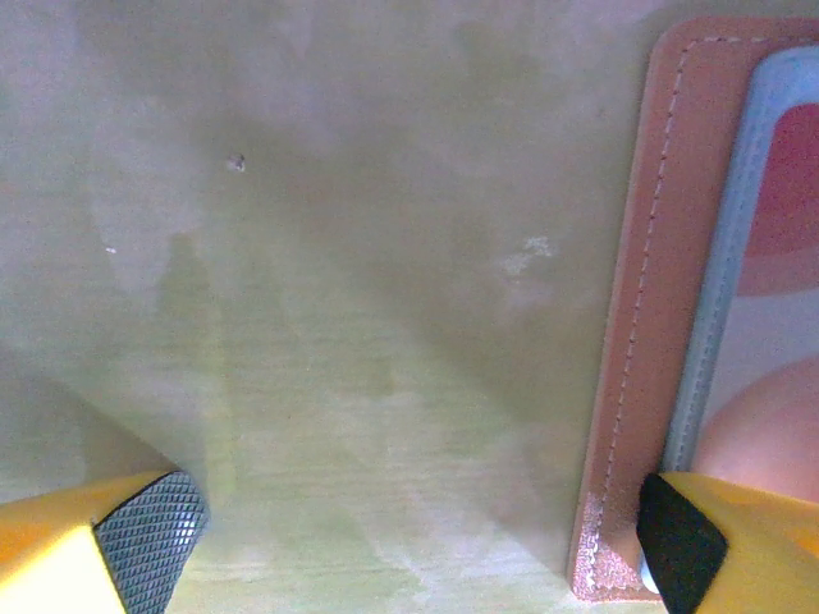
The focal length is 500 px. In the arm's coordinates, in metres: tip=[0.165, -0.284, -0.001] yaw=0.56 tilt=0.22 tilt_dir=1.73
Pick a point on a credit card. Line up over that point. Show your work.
Credit card: pixel (787, 244)
Spot straight below the gripper: (415, 463)
Error right in the image ≈ 0.051 m
Error up in the image ≈ 0.044 m
Image right, in the arm's axes = (cos(yaw), sin(yaw)) = (cos(0.56), sin(0.56)) = (0.847, 0.531)
Image up, in the arm's axes = (-sin(yaw), cos(yaw)) = (-0.531, 0.847)
Move = error right · image right + error up · image up = 0.051 · (0.847, 0.531) + 0.044 · (-0.531, 0.847) = (0.020, 0.064) m
Target = tip + move = (0.165, -0.284) + (0.020, 0.064) = (0.185, -0.220) m
Distance to move = √(0.020² + 0.064²) = 0.067 m
Lined up already (within 0.02 m)? 0.067 ≥ 0.02, so no
